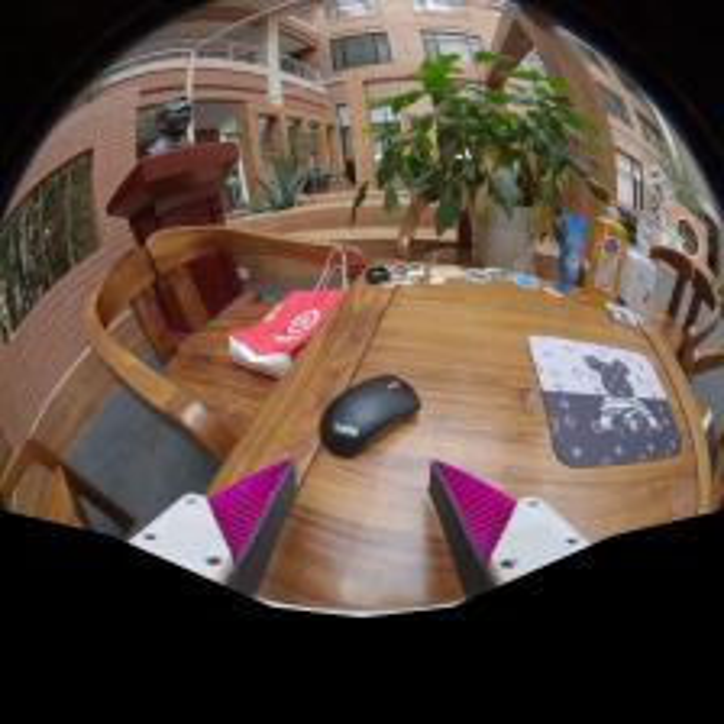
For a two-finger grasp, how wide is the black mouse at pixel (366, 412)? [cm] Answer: I'd estimate 5.0 centimeters.
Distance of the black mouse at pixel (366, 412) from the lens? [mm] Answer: 241 millimeters.
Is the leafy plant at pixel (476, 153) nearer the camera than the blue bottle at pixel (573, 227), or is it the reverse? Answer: The blue bottle, by the look of it.
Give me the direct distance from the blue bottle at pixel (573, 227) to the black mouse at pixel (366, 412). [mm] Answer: My estimate is 504 millimeters.
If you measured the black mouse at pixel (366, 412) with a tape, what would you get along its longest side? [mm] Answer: I'd say 88 millimeters.
